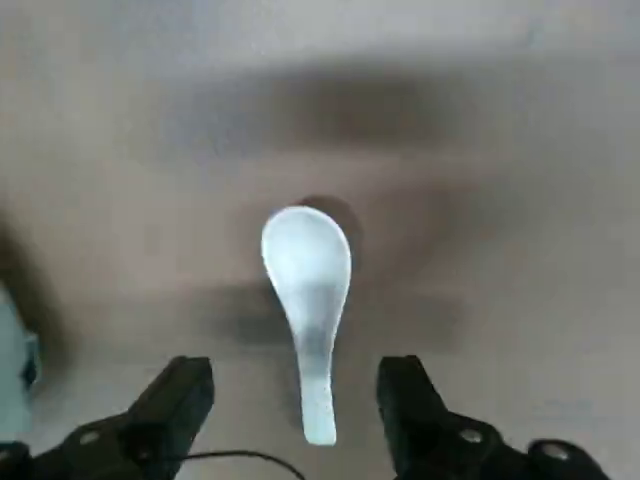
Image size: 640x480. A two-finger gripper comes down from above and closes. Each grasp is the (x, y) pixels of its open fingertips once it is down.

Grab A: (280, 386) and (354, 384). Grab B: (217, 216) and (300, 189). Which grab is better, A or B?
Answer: A

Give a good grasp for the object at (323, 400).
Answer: [[274, 341], [358, 342]]

